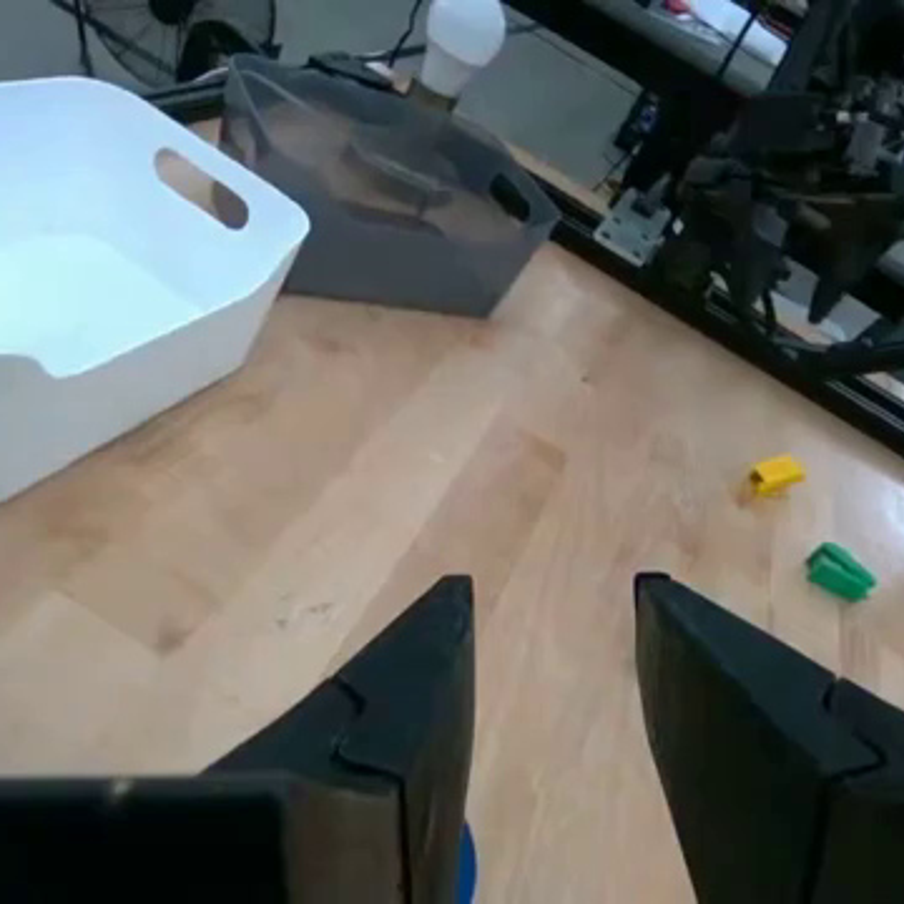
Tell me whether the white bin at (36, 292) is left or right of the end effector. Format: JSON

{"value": "left"}

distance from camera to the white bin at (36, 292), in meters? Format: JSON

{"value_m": 0.378}

